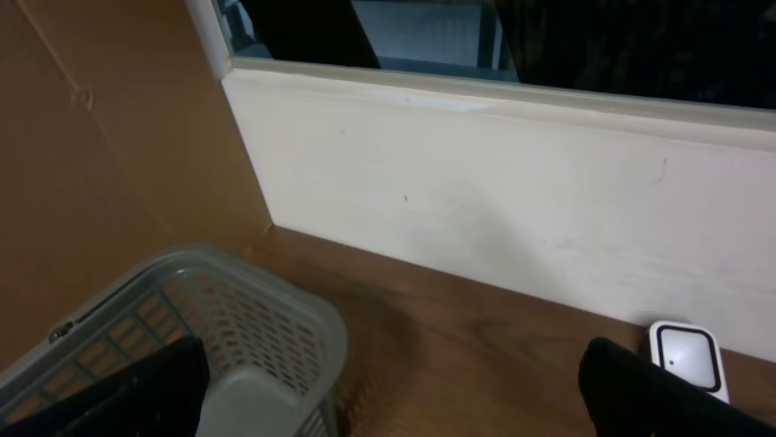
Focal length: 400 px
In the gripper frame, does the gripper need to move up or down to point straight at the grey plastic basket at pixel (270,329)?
down
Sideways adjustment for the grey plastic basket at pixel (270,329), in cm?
left by 15.4
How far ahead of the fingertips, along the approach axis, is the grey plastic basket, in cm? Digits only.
31.9
